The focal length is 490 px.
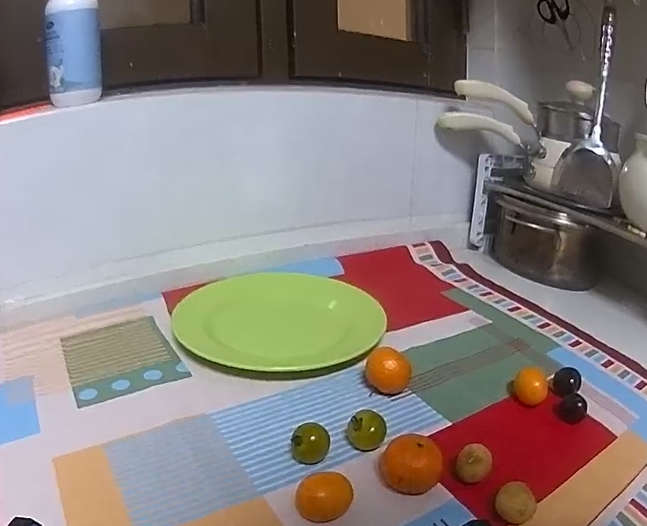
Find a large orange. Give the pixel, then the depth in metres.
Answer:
[411, 463], 0.282 metres

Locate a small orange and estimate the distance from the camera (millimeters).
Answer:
[531, 386], 384 millimeters

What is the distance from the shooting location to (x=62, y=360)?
16.49 inches

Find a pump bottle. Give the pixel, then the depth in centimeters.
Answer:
[72,36], 42.2 centimeters

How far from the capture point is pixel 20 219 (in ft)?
1.45

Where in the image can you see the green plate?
(225, 341)

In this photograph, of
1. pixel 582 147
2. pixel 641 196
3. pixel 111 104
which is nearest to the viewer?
pixel 111 104

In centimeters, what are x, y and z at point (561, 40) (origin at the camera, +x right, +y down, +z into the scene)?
(40.1, -39.5, 69.1)

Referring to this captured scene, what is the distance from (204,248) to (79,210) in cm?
15.8

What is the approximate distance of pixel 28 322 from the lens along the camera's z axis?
0.46m

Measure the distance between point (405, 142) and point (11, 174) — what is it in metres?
0.51

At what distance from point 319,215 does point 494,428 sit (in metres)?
0.38

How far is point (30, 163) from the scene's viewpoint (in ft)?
1.42

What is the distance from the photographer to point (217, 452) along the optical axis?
317mm

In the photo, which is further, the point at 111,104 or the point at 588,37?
the point at 588,37

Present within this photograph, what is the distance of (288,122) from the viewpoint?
0.59m

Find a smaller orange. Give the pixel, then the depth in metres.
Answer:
(324, 497), 0.258 metres

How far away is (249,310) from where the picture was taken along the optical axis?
522mm

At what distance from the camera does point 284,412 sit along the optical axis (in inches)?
14.44

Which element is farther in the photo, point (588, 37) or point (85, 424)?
point (588, 37)

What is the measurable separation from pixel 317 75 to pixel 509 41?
14.25 inches

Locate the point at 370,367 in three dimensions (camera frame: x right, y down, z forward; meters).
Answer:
(0.039, 0.084, 0.393)
